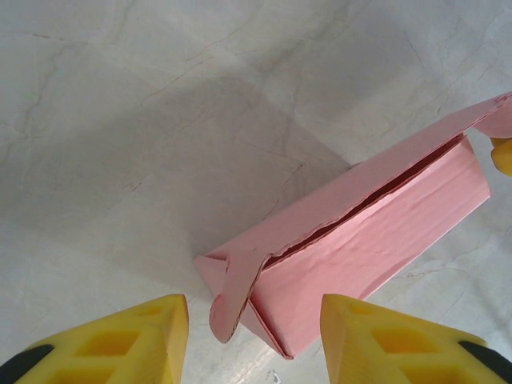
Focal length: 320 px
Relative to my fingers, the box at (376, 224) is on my right.
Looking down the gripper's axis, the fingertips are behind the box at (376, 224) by 2.0 inches.
